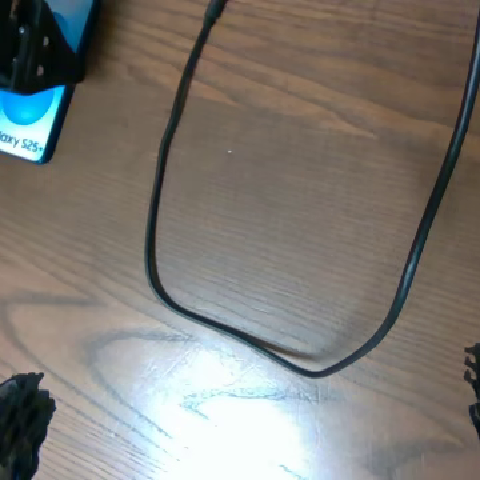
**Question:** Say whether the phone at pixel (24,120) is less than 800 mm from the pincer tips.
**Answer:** Yes

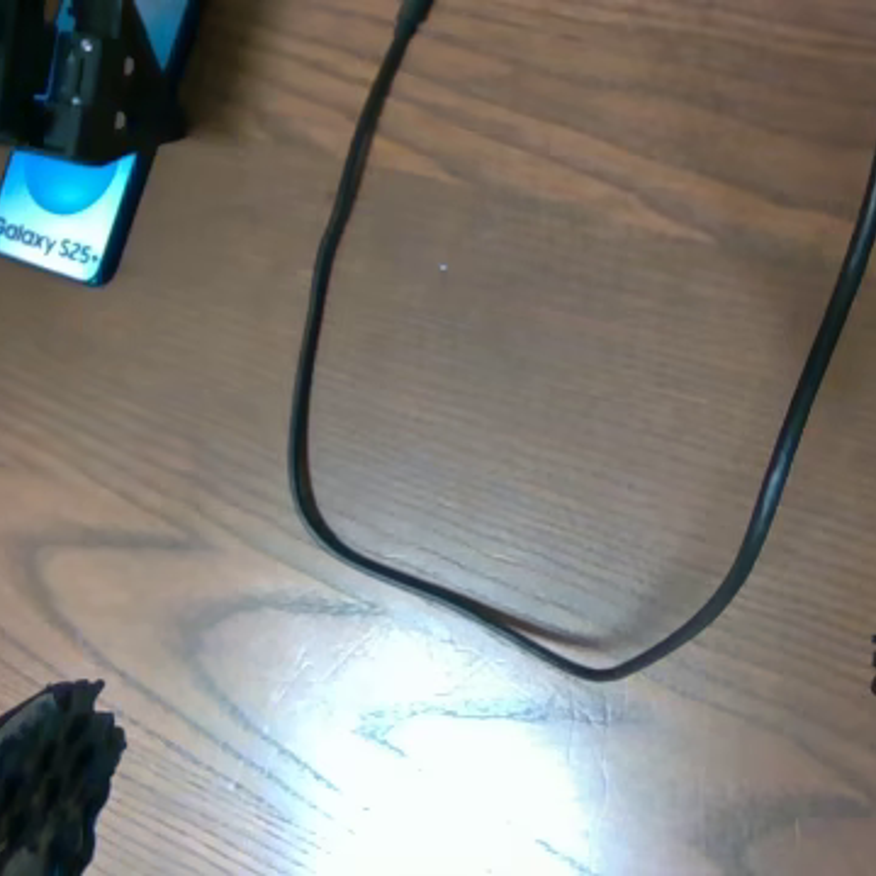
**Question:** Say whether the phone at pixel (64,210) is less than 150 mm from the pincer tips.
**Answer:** No

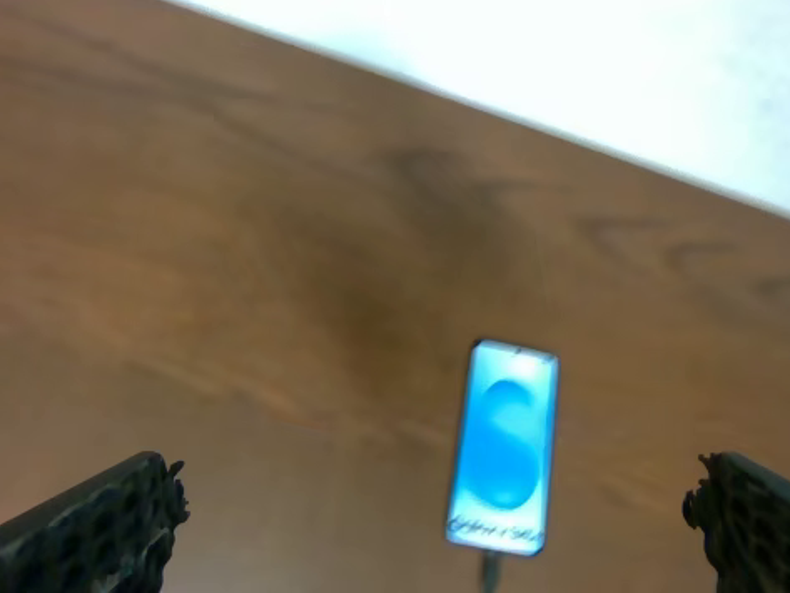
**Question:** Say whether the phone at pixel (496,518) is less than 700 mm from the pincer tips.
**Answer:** Yes

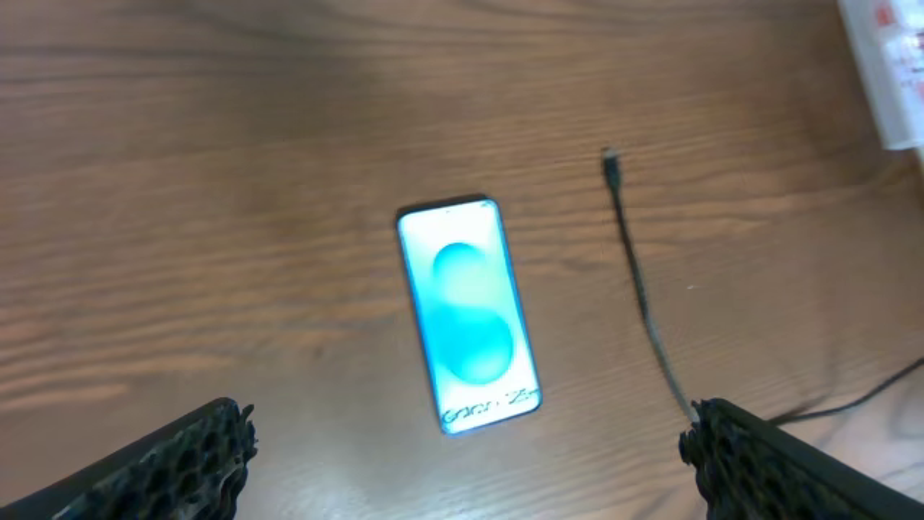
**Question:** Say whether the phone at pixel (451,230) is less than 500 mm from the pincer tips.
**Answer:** Yes

